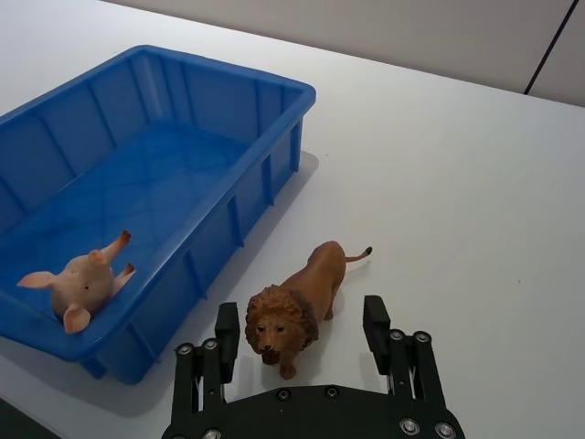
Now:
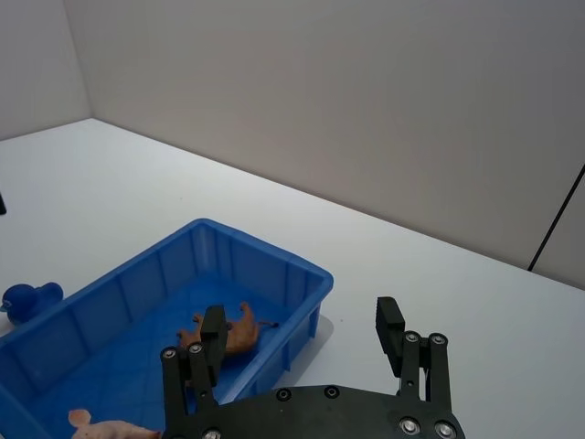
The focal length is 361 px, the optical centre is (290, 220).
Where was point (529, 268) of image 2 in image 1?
[526, 91]
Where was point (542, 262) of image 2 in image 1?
[540, 83]
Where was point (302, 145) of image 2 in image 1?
out of view
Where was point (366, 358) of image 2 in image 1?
[359, 187]
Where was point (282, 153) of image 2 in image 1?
out of view
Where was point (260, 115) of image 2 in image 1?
out of view
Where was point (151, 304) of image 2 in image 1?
[95, 155]
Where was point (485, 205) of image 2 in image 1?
[482, 17]
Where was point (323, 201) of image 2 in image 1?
[290, 44]
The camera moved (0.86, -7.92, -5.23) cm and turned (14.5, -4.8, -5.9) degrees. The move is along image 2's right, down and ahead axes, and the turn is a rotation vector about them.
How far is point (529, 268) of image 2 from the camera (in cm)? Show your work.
In image 1: (526, 91)
Lens distortion: small
With the camera's turn undone = (526, 91) rotated by (-14.5, 4.8, 5.9) degrees = (566, 209)
Parallax in y = 209 - 268 = -59 px
Pixels from centre = 209 - 220 = -11 px
Depth = (focal length · move down - pixels from centre · move ahead) / parallax = (361 · (-7.92) - (-11) · (-5.23)) / (-59) = (-2859.12 - 57.53) / (-59) = -2916.65 / (-59) = 49.4 cm
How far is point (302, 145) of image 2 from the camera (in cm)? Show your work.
In image 1: out of view, so can't triangulate
Estimated depth ≈ 59.3 cm
